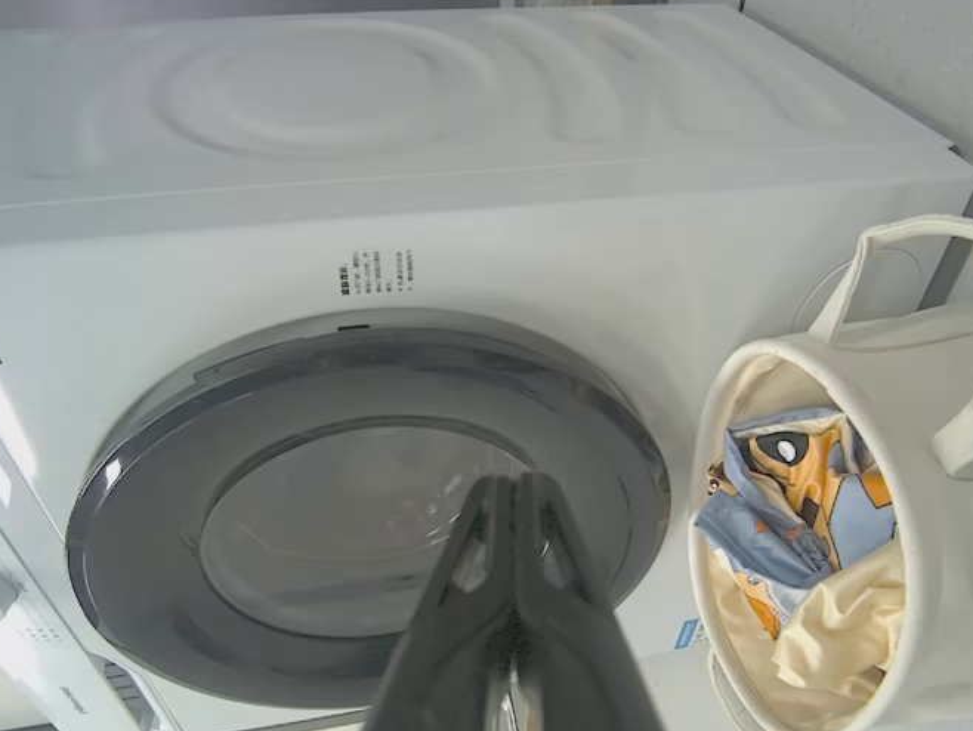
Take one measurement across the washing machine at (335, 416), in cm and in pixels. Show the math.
Actual size ≈ 67.9 cm
Edges: (318, 17), (349, 707)
Size in the image = √((349 - 318)² + (707 - 17)²) = 691 px
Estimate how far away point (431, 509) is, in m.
0.634
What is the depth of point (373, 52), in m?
0.684
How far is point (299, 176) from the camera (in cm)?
47.9
